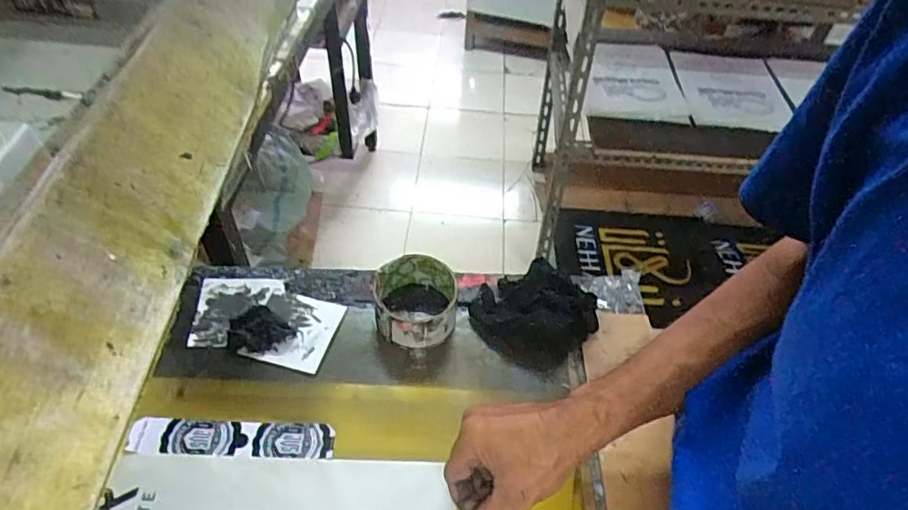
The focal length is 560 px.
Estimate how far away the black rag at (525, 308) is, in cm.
56.5
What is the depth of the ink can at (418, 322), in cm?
55.3
